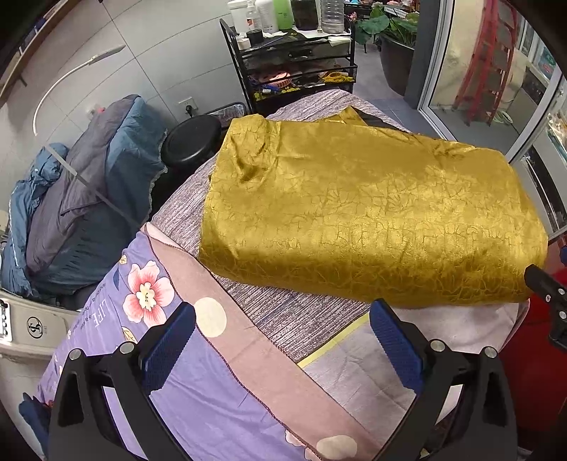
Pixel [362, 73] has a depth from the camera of 1442mm.
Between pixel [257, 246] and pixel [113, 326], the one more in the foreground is pixel [257, 246].
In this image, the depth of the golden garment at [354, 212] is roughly 215mm.
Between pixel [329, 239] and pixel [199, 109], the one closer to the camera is pixel [329, 239].
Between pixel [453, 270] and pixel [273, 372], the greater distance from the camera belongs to pixel [273, 372].
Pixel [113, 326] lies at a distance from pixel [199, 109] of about 1166mm.
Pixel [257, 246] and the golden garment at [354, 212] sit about 113mm from each other.
